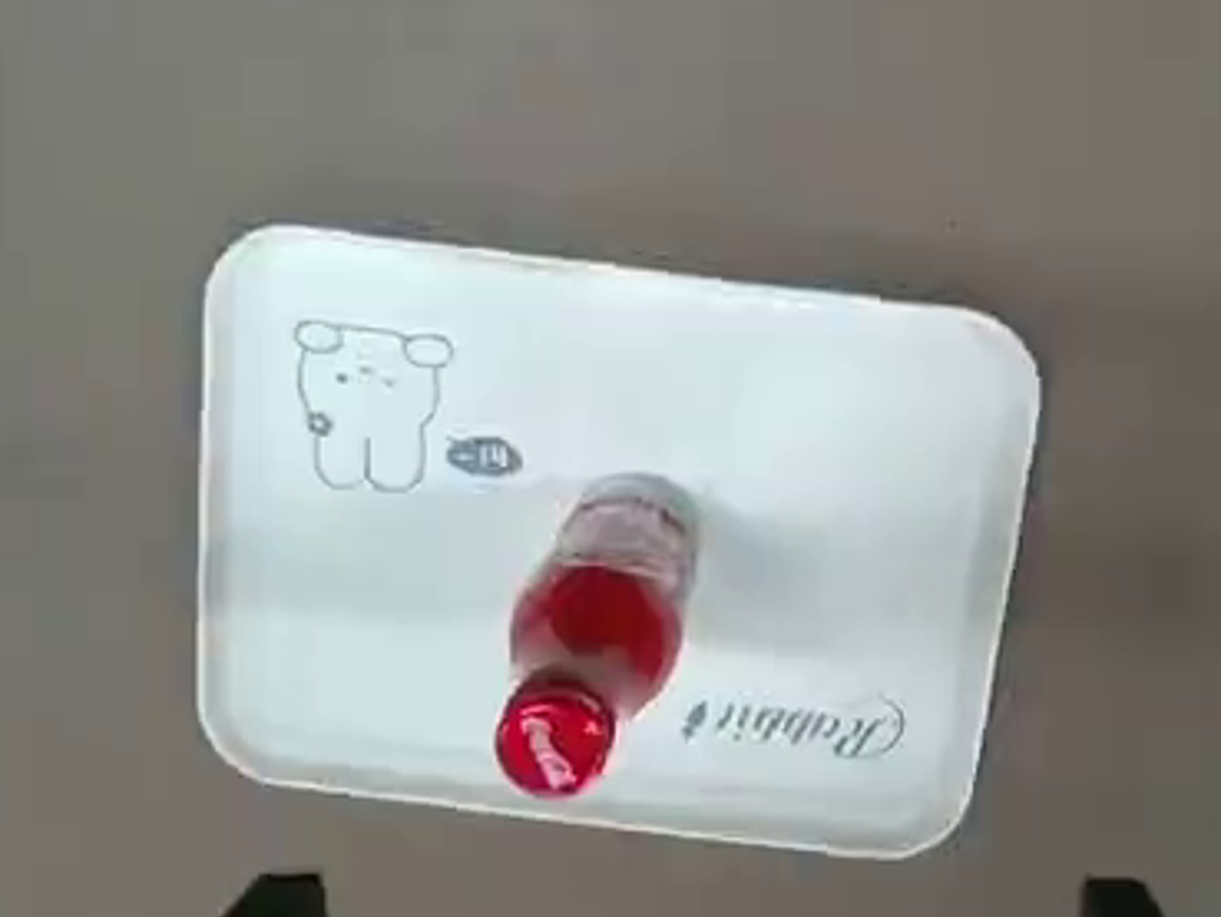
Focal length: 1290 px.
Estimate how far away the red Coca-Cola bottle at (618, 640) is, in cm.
38.3
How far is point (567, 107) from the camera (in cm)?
45.6
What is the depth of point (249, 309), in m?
0.472
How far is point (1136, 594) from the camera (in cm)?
49.7
